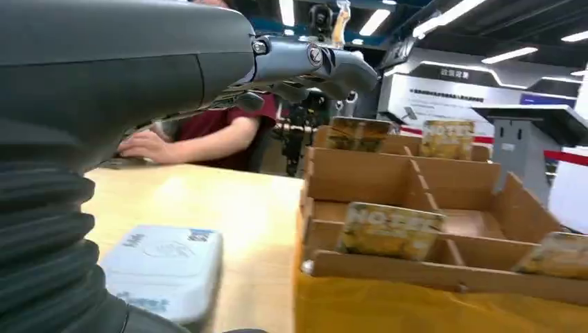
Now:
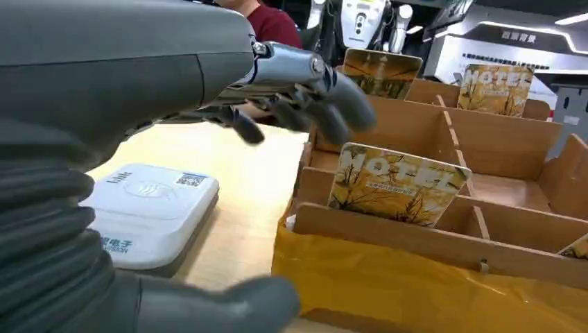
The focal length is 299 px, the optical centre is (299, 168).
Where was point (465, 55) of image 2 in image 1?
[412, 91]
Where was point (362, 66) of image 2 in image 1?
[344, 129]
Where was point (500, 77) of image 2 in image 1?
[450, 129]
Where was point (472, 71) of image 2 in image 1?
[428, 125]
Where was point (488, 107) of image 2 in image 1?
[444, 153]
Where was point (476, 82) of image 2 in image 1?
[433, 134]
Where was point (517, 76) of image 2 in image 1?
[463, 128]
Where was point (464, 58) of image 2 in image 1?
[411, 93]
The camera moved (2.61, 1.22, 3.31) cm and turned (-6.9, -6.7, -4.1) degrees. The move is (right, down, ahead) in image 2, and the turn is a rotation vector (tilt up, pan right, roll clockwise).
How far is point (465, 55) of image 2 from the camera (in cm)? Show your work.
Same point in image 1: (412, 91)
Lens distortion: small
Without the rotation = (412, 91) rotated by (6.9, 6.7, 4.1) degrees = (467, 56)
Shift in x = 467 - 465 = 2 px, too small to triangulate
Depth by eye ~ 382.4 cm
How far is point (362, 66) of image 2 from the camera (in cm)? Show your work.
Same point in image 1: (344, 129)
Lens distortion: small
Without the rotation = (344, 129) rotated by (6.9, 6.7, 4.1) degrees = (386, 95)
Shift in y = 95 - 66 = 29 px
Pixels from centre = 95 - 168 = -73 px
Depth = (focal length * move down - pixels from centre * move ahead) / shift = (299 * 1.22 - (-73) * 3.31) / 29 = (364.78 - (-241.63)) / 29 = 606.41 / 29 = 20.9 cm
